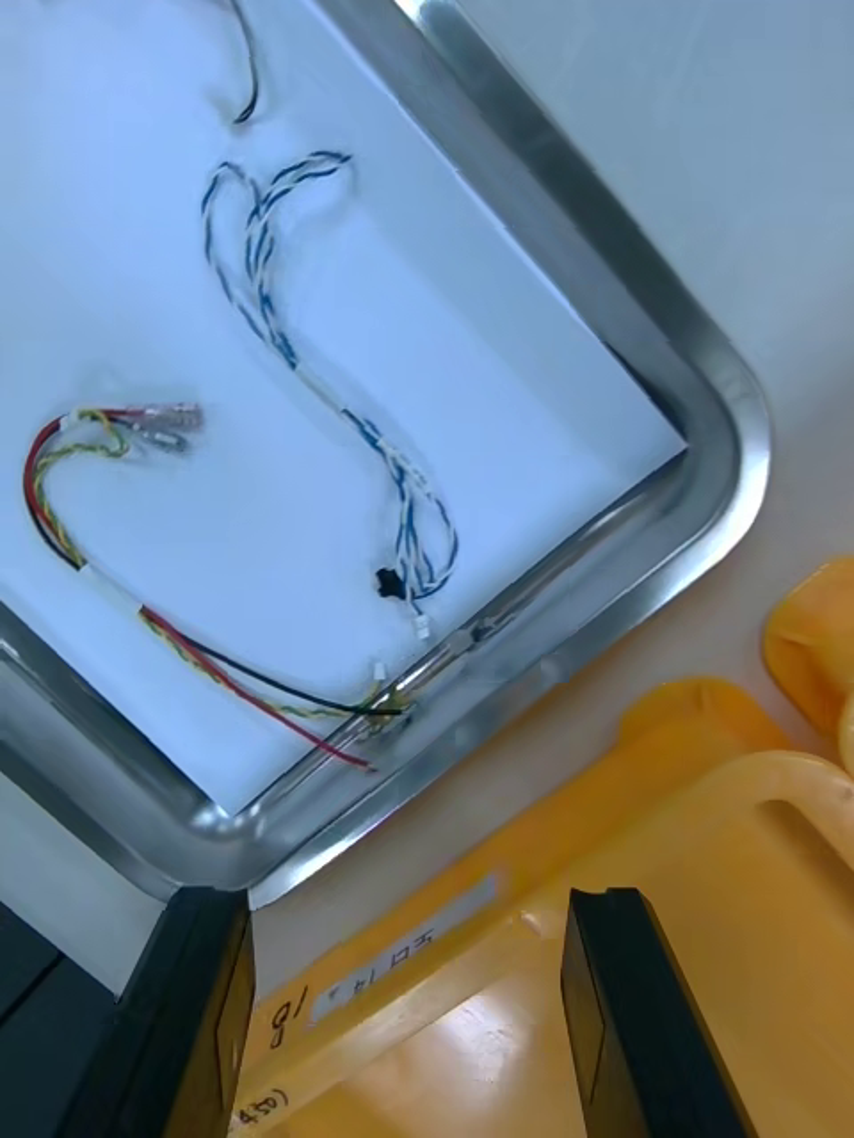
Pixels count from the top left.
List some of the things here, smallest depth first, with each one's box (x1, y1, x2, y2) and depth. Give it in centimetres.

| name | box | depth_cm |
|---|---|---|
| black wire | [230, 0, 260, 124] | 20.1 |
| red black yellow wire harness | [23, 404, 404, 770] | 22.7 |
| blue white twisted cable | [201, 151, 459, 637] | 23.7 |
| white paper sheet | [0, 0, 683, 813] | 23.7 |
| silver metal tray | [0, 0, 770, 903] | 24.3 |
| black wire | [181, 633, 404, 717] | 25.2 |
| yellow plastic bin | [235, 685, 854, 1138] | 29.3 |

